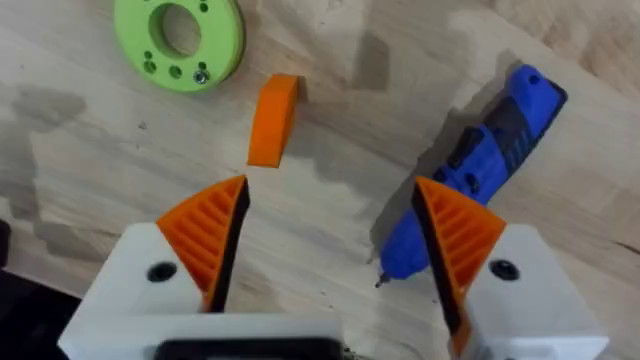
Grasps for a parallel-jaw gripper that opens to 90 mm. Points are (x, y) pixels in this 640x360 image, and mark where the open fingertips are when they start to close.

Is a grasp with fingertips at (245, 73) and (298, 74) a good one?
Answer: No

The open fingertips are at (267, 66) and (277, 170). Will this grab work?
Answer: Yes

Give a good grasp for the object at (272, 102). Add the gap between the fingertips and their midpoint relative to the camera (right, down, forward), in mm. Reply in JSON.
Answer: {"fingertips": [[242, 117], [303, 124]], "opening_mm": 41, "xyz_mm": [-34, -36, 245]}

